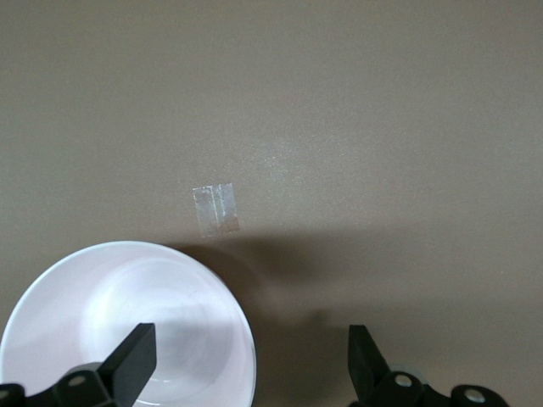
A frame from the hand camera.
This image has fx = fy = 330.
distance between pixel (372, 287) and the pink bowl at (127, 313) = 14.7 cm.
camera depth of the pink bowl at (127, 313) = 19.4 cm.
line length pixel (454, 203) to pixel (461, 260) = 3.5 cm.
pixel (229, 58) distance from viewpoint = 19.9 cm.
